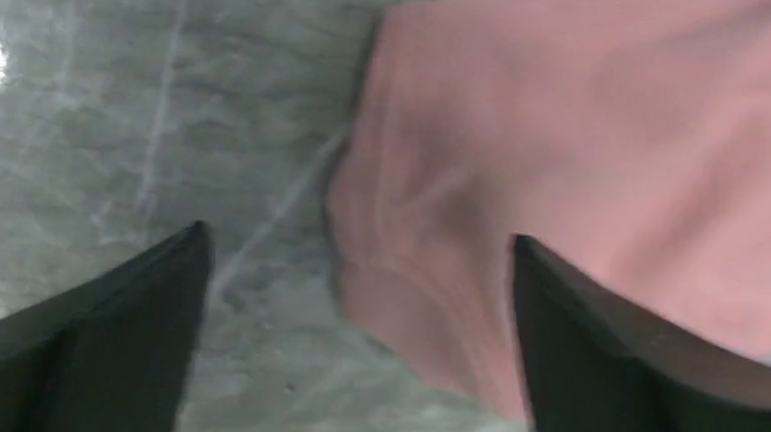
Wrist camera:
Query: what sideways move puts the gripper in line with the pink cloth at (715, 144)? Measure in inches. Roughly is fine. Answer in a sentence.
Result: The side offset from the fingertips to the pink cloth at (715, 144) works out to 4 inches to the right.
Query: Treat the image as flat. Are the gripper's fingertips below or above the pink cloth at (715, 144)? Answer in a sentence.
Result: In the image, the gripper's fingertips are below the pink cloth at (715, 144).
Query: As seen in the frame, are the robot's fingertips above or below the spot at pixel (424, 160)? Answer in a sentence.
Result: The robot's fingertips appear below the spot at pixel (424, 160) in the frame.
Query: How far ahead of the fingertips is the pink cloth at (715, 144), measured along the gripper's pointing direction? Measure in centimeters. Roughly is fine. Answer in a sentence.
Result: The remaining forward travel before the fingers are even with the pink cloth at (715, 144) is 5 centimeters.
